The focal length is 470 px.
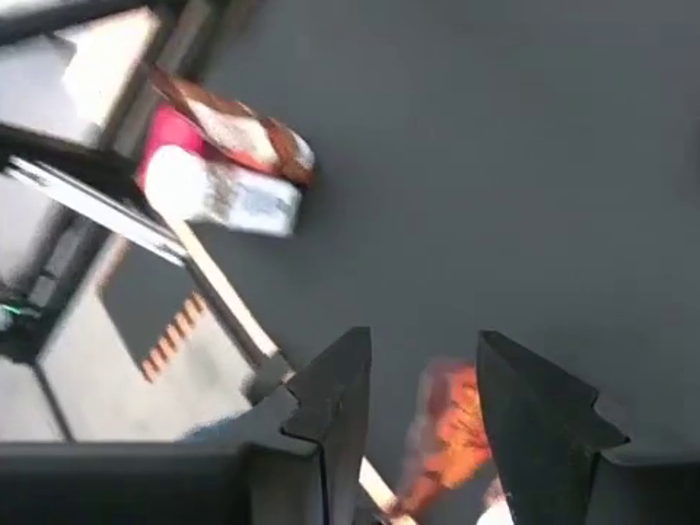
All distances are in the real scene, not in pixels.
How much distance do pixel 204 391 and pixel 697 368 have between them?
5.136 ft

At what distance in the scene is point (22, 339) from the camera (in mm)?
562

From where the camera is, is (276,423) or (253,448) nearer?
(253,448)

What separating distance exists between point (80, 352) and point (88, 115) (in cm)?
179.7

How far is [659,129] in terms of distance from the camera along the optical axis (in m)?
0.26

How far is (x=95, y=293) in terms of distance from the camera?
1.99 m

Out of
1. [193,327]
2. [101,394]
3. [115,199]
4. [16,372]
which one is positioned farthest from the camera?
[16,372]

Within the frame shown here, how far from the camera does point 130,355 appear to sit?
184.5cm

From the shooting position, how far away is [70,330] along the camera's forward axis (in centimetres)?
207.9

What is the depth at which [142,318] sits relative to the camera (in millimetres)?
1818

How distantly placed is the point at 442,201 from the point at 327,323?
131 mm

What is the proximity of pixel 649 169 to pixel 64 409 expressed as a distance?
7.759ft

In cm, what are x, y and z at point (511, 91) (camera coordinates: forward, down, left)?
(30.9, -11.4, -10.7)

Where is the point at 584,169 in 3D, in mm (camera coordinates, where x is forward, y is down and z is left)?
(282, -57, -144)

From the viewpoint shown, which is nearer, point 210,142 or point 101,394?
point 210,142

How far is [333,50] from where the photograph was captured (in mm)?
387

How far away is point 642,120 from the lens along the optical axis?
0.874ft
